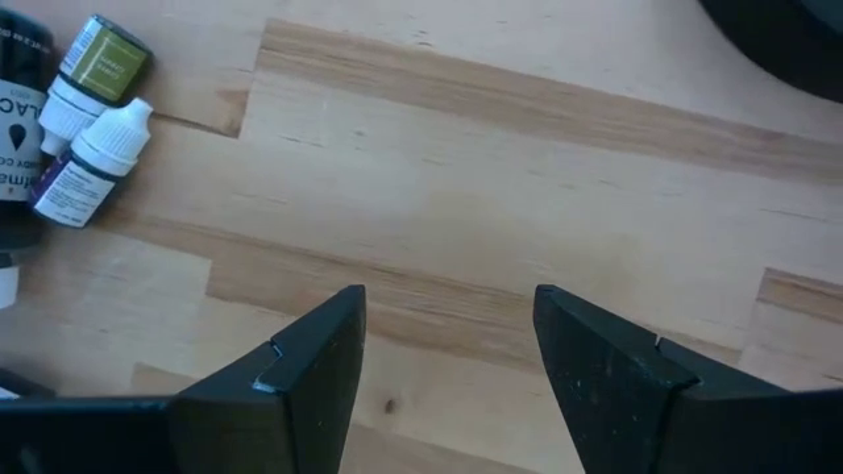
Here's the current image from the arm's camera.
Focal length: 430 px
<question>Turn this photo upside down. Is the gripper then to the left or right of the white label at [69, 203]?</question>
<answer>Left</answer>
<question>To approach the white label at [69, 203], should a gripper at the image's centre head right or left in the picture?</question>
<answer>Left</answer>
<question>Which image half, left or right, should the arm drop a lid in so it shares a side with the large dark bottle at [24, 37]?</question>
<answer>Left</answer>
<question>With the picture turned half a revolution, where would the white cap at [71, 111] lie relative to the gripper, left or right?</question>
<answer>Right</answer>
